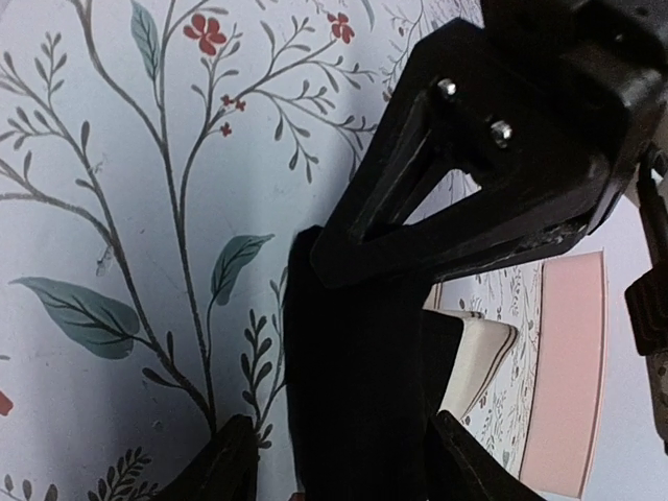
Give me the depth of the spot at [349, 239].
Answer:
It's roughly 100 millimeters from the lens.
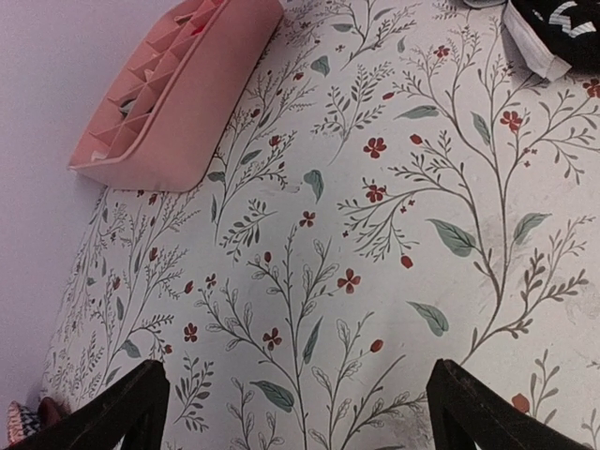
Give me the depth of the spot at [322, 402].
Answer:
It's roughly 163 millimeters from the lens.
